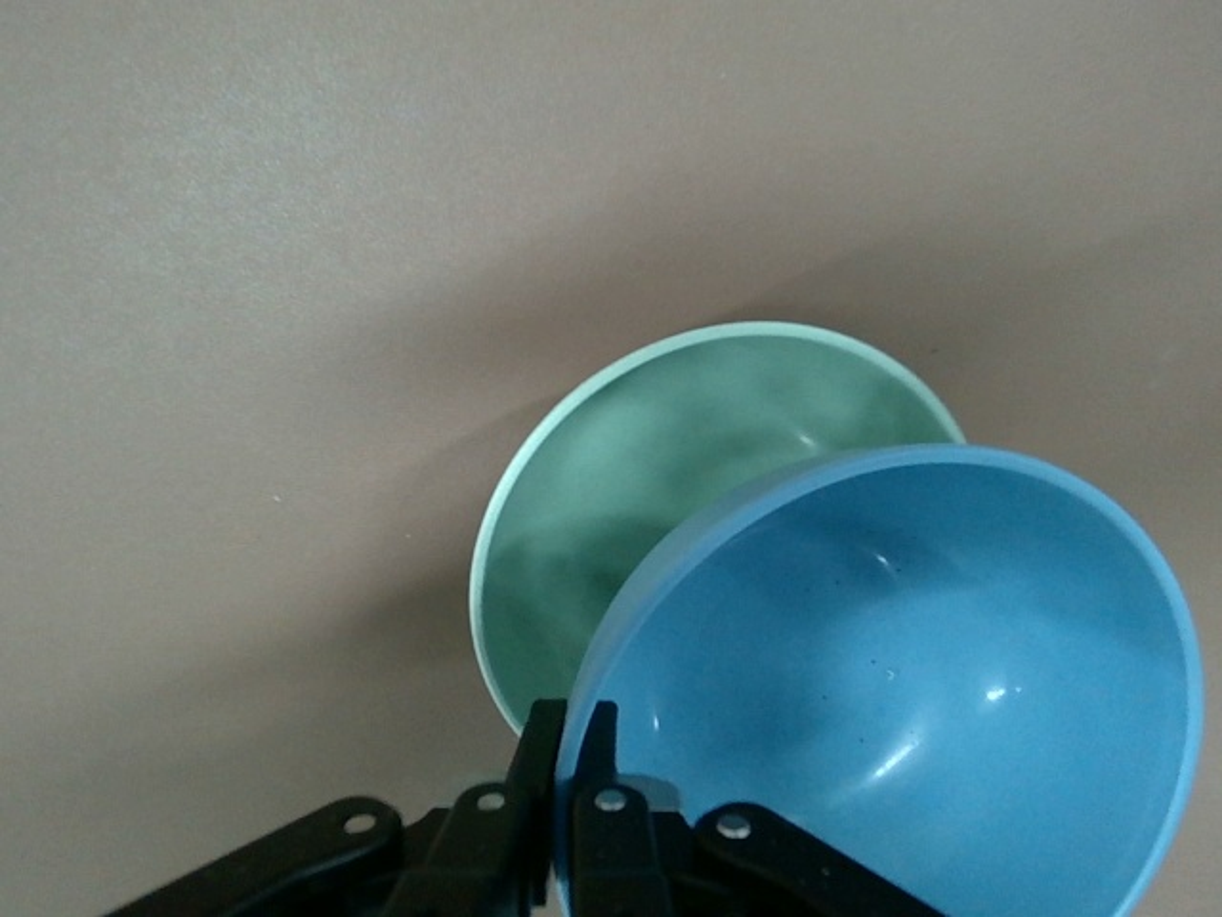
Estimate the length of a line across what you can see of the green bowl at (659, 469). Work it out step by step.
Actual span ≈ 12.8 cm
Edges: (468, 609), (872, 348)
Span in the image = √((872 - 468)² + (609 - 348)²) = 481 px
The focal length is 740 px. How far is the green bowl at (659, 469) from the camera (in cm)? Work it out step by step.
Distance = focal length × actual span / span in the image = 740 × 12.8 / 481 = 19.7 cm
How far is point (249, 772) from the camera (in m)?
0.234
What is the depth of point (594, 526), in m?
0.217
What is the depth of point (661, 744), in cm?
18.1
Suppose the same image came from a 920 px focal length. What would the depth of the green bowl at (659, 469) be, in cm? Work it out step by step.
Distance = focal length × actual span / span in the image = 920 × 12.8 / 481 = 24.5 cm
